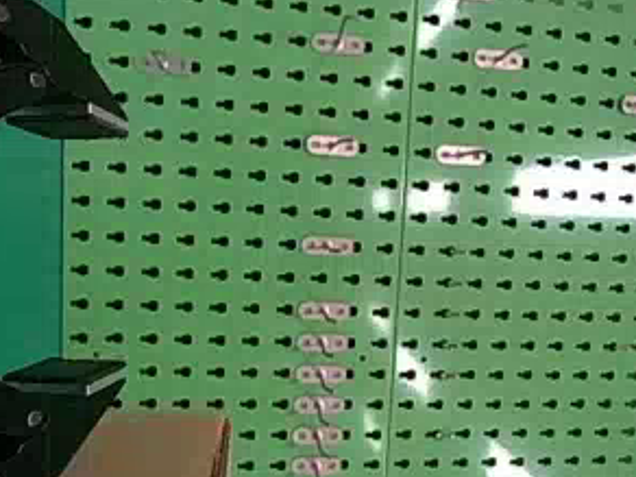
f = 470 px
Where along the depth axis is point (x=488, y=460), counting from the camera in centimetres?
85.6
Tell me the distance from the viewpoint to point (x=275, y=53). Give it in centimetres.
76.4
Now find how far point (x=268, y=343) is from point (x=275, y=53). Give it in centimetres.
47.8
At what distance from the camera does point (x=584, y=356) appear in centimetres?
85.2
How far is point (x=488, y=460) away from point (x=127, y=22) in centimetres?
98.3
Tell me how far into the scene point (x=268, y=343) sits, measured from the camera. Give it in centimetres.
79.9
